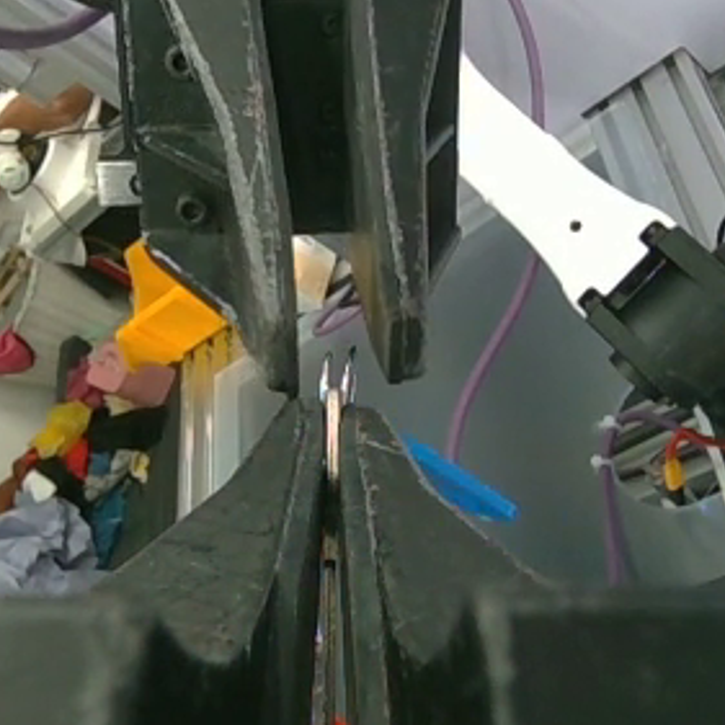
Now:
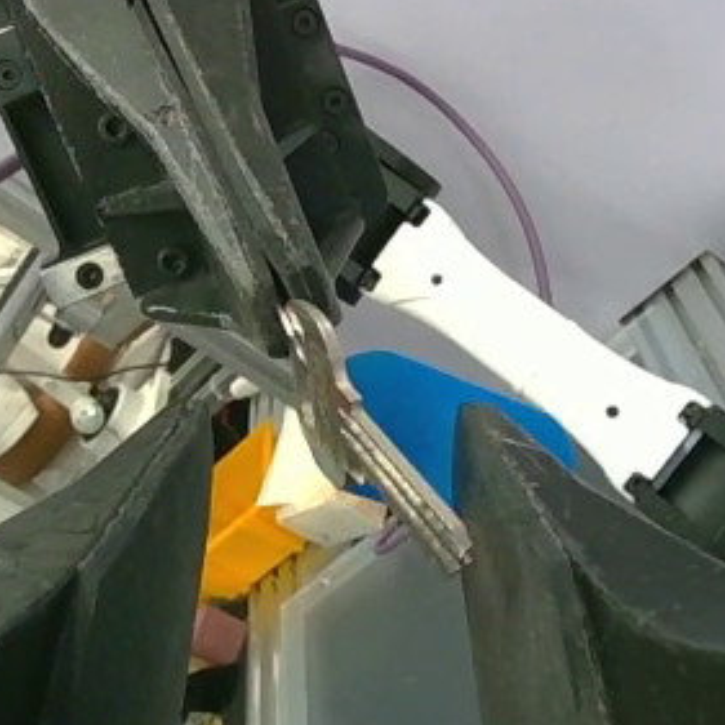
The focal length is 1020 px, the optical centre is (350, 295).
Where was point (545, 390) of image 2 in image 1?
[511, 203]
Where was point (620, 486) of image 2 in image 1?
[574, 300]
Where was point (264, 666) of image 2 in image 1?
[197, 426]
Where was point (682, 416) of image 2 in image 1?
[644, 235]
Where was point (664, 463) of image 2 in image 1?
[620, 280]
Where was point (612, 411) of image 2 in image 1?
[575, 226]
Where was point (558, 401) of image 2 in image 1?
[523, 213]
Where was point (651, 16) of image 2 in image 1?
out of view
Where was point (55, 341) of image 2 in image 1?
out of view
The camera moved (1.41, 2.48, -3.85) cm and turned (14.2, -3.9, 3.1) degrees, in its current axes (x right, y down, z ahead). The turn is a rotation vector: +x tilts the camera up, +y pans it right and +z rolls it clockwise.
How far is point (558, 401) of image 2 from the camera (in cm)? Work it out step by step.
Same point in image 1: (523, 213)
Lens distortion: small
With the camera's turn undone = (523, 213) rotated by (-14.2, 3.9, -3.1) degrees = (600, 457)
Shift in y = 457 - 401 = 56 px
Pixels from centre = 457 - 295 = 162 px
Depth = (focal length * move down - pixels from centre * move ahead) / shift = (1020 * 2.48 - 162 * (-3.85)) / 56 = (2529.6 - (-623.7)) / 56 = 3153.3 / 56 = 56.3 cm
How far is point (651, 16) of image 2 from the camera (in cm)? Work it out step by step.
Same point in image 1: out of view, so can't triangulate
Depth by eye ~ 70.2 cm
